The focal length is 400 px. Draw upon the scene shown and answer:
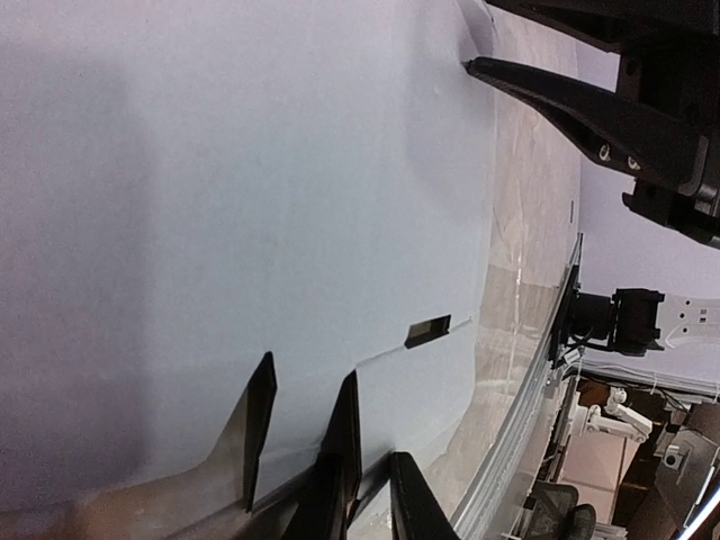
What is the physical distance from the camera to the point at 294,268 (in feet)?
0.238

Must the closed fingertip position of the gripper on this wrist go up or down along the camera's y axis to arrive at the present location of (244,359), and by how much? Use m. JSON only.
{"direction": "up", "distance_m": 0.036}

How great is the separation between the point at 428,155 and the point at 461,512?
0.746 feet

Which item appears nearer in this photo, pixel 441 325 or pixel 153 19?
pixel 153 19

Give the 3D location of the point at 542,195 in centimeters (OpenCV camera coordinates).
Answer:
(13.5, -5.6, 27.2)

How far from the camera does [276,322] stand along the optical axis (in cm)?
7.0

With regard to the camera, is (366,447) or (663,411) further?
(663,411)

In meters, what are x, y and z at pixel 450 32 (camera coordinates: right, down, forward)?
(0.030, -0.079, 0.113)

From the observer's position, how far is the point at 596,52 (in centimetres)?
46.9

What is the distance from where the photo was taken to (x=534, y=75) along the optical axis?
0.112 metres

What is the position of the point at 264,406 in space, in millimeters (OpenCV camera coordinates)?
(-18, 26, 70)

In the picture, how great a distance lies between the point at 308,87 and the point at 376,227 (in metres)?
0.037

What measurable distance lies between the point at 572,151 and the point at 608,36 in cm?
36.6

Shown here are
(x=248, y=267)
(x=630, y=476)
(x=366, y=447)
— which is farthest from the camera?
(x=630, y=476)

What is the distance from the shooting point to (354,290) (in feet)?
0.294

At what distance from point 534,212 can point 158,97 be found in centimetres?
25.4

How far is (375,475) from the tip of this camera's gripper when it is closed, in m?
0.016

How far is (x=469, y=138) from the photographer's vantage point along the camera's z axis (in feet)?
0.445

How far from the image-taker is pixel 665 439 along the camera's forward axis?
0.680m

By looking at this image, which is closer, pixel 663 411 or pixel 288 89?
pixel 288 89

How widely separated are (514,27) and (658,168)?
0.437 ft

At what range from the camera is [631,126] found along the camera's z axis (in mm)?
98

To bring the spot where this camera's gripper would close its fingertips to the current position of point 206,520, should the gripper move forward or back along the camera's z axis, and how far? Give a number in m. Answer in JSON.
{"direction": "back", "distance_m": 0.033}

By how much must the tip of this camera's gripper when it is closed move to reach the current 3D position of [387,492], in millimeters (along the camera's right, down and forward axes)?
(7, 22, 23)

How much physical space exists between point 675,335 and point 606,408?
980 millimetres

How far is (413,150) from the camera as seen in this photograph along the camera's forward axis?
102mm

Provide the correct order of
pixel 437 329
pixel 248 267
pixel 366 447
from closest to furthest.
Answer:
pixel 248 267, pixel 366 447, pixel 437 329
